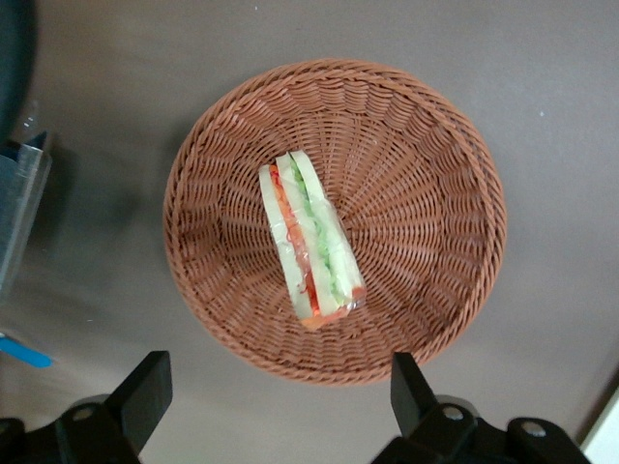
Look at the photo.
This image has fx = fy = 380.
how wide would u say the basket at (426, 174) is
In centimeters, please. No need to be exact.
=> 29 centimeters
